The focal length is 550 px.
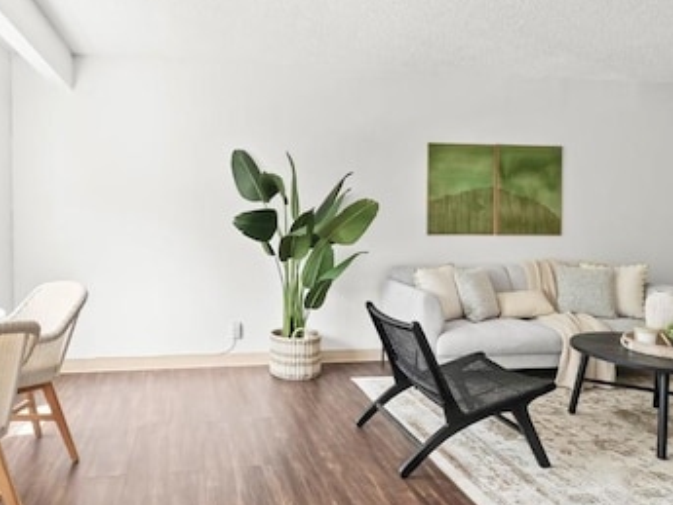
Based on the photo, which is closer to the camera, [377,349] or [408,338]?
[408,338]

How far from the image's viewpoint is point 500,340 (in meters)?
4.06

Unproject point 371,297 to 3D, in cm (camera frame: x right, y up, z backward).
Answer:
(28, -39, -478)

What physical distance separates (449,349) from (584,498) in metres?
1.59

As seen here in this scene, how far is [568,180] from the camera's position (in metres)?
5.21

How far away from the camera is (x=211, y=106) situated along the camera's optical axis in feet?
14.3

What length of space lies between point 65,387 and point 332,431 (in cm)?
203

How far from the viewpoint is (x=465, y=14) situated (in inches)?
138

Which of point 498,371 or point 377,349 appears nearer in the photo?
point 498,371

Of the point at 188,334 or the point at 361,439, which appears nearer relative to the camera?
the point at 361,439

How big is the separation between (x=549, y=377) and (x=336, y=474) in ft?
7.53

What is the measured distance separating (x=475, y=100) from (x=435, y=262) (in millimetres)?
1467

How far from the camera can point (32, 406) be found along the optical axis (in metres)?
2.62

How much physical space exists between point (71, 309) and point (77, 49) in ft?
7.85

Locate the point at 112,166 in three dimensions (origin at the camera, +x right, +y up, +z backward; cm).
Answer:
(-180, 68, -419)

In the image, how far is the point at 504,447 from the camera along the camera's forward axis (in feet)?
9.57

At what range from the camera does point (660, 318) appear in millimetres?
3393

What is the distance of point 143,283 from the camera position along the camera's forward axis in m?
4.29

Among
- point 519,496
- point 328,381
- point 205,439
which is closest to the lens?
point 519,496

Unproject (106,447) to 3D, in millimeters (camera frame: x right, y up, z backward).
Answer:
(-1221, -1028, -2789)

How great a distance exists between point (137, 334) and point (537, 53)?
380 centimetres

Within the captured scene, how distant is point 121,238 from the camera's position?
4.24 metres

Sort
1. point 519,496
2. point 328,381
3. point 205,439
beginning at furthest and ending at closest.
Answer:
point 328,381 → point 205,439 → point 519,496
